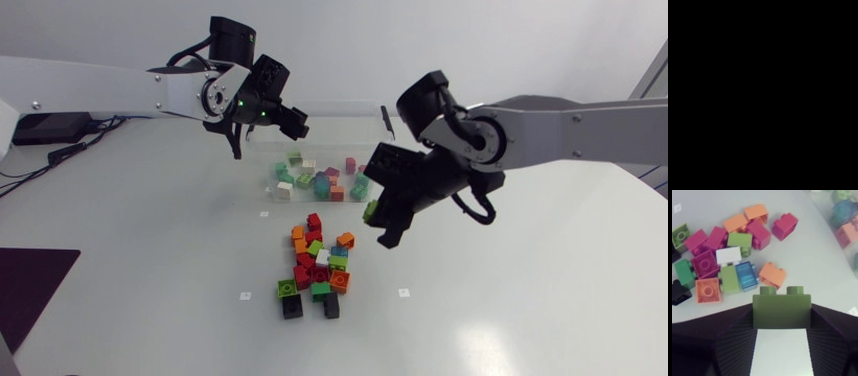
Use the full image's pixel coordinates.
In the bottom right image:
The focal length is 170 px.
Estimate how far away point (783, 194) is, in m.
0.295
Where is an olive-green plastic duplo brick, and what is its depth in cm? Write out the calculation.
Pixel: (782, 301)
Edge pixels: (752, 307), (810, 307)
Apparent size = 810 - 752 = 58 px
Physical size: about 3.3 cm
Depth = focal length * physical size / apparent size = 170 * 3.3 / 58 = 9.7 cm
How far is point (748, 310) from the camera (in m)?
0.082
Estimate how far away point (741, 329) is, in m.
0.068
